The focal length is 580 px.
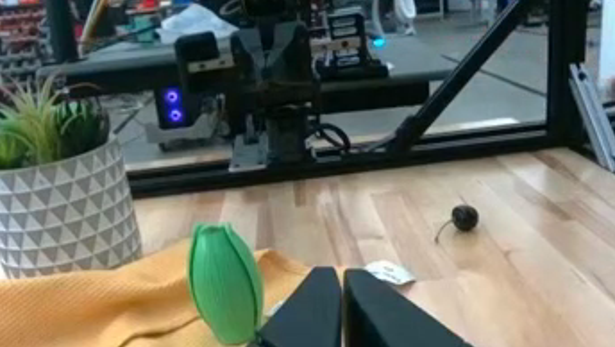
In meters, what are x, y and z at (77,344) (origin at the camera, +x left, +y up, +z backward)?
(0.167, -0.124, -0.410)

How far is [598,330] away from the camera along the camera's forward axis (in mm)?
391

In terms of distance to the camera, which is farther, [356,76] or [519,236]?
[356,76]

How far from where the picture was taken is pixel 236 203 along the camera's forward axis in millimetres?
651

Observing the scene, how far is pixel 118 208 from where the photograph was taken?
543 millimetres

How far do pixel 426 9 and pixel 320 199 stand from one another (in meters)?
4.353

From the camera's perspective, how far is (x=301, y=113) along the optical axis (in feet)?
2.396

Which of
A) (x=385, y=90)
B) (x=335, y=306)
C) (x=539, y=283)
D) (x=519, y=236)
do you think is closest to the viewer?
(x=335, y=306)

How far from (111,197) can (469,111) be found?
497 millimetres

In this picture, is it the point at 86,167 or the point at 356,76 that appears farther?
the point at 356,76

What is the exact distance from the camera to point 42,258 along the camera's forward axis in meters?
0.509

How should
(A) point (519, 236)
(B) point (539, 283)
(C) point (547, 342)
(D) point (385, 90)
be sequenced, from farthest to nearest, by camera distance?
1. (D) point (385, 90)
2. (A) point (519, 236)
3. (B) point (539, 283)
4. (C) point (547, 342)

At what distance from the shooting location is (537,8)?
752 mm

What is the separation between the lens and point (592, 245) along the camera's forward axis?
494 mm

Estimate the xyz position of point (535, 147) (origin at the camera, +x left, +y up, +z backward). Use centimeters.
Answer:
(-28.6, 3.2, -73.9)

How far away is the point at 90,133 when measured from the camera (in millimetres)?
536

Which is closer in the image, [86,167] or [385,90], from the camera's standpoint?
[86,167]

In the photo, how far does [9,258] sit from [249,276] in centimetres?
26.0

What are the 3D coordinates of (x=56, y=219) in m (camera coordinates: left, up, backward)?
(0.221, -0.040, -0.499)

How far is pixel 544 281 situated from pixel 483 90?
16.30 inches

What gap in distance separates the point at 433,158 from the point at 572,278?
0.302 m

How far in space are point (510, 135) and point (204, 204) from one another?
398 millimetres

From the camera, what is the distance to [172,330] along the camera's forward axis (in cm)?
43.2
